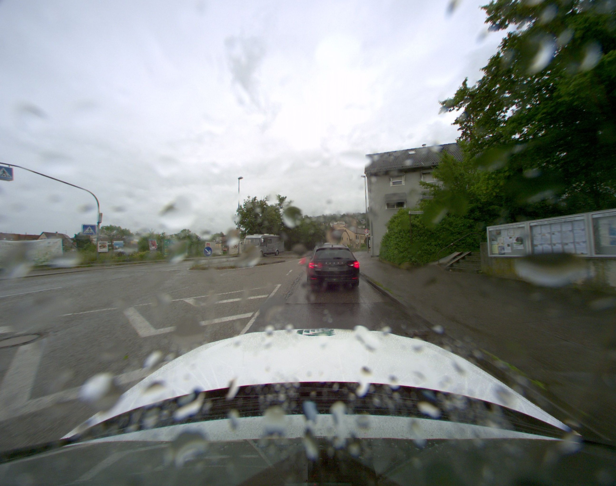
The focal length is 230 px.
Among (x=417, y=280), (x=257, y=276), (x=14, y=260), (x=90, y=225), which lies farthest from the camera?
(x=90, y=225)

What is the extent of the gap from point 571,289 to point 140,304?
1082 cm

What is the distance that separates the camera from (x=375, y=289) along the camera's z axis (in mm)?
7507

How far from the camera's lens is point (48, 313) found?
5158 mm

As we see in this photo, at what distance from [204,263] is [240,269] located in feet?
11.8

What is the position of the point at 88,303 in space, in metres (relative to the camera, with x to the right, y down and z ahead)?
(-5.72, 1.58, 5.90)

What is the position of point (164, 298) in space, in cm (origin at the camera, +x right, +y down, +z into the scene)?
(-414, 156, 645)

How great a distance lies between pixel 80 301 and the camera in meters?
6.14

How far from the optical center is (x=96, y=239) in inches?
717

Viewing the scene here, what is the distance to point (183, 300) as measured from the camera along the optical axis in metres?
6.14

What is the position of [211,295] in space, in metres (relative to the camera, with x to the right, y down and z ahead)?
(-2.97, 1.57, 6.83)

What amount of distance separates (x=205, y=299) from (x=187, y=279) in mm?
4300

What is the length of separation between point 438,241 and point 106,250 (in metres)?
23.6

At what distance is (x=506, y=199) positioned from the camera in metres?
8.14

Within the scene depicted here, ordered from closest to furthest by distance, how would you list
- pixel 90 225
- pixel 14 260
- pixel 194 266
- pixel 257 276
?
pixel 257 276, pixel 194 266, pixel 14 260, pixel 90 225

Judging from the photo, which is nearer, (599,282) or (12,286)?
(599,282)

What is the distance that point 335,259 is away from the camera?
6864mm

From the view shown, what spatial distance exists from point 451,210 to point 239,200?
24.0m

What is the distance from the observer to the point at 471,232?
1062 centimetres

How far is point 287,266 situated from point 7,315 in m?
11.1

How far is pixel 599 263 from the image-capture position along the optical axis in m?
5.45

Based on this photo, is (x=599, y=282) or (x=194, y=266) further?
(x=194, y=266)

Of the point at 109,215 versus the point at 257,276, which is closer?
the point at 257,276
